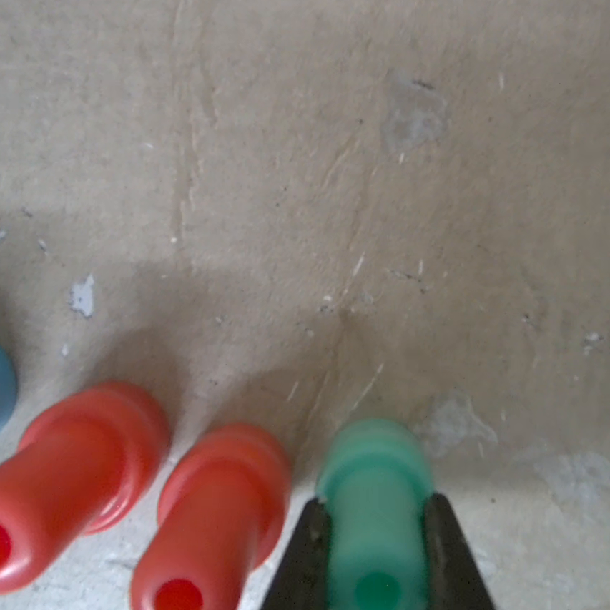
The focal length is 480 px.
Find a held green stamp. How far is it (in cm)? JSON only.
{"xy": [373, 551], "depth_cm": 7.7}
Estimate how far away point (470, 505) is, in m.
0.12
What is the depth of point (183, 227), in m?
0.11
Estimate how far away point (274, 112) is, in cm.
11.2
